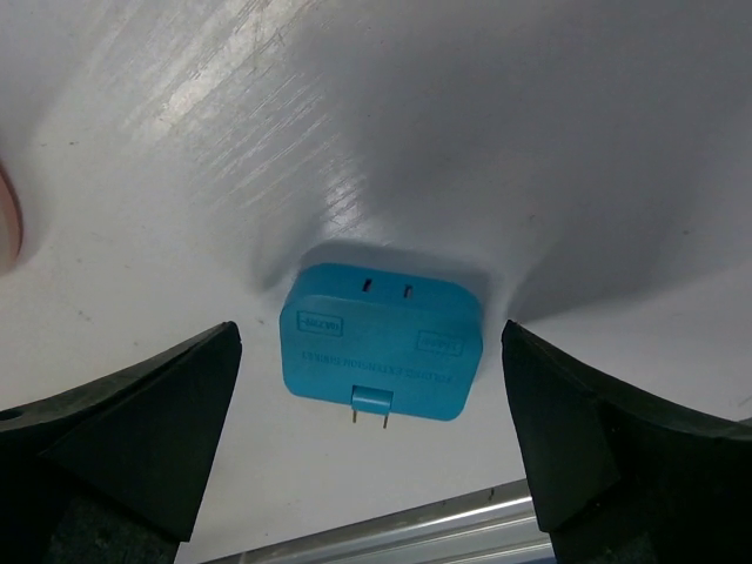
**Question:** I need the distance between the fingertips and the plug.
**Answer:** 0.3in.

